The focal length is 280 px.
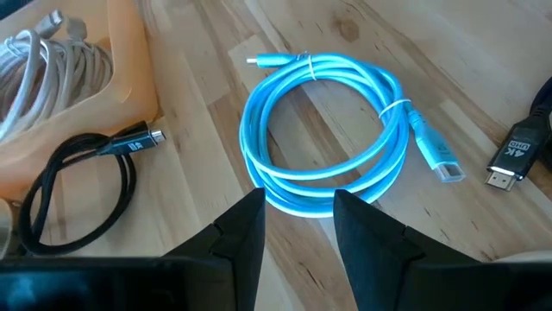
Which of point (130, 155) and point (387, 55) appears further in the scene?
point (130, 155)

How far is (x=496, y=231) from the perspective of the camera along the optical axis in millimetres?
173

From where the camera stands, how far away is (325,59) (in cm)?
23.1

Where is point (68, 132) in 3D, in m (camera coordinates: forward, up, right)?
(0.260, 0.024, -0.197)

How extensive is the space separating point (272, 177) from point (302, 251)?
0.190ft

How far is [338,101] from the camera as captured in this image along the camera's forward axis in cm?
23.8

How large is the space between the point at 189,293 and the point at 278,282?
18.0 centimetres

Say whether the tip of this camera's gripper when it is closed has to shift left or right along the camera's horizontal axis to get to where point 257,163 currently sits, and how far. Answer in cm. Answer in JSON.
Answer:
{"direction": "left", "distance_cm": 2.6}

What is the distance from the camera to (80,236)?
10.40 inches

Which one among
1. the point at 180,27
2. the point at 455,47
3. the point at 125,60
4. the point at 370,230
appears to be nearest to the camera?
the point at 370,230

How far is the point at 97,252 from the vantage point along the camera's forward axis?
252 millimetres

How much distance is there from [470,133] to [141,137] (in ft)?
0.90

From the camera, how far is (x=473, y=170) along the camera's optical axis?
18.9 cm

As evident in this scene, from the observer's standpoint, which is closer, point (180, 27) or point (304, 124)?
point (304, 124)

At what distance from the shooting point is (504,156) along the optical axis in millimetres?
178

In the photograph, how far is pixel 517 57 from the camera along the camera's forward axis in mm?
208

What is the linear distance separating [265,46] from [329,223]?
188 millimetres

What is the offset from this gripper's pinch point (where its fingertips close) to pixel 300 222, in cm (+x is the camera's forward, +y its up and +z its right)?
(10.1, -2.9, 0.7)

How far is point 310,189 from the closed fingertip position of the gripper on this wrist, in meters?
0.09

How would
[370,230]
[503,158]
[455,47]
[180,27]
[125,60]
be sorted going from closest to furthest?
[370,230] < [503,158] < [455,47] < [125,60] < [180,27]

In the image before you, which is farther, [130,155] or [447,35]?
[130,155]

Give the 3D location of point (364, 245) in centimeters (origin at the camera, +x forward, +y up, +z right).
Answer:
(7.8, -2.5, 2.4)

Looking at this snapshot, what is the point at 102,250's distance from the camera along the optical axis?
25.2cm

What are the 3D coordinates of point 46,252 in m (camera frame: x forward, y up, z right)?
(0.236, -0.081, -0.198)

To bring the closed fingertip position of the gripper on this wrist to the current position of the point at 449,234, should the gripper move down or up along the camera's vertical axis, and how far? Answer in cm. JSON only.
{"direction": "down", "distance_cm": 3.1}

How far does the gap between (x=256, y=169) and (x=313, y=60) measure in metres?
0.10

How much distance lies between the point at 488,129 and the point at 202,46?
282 mm
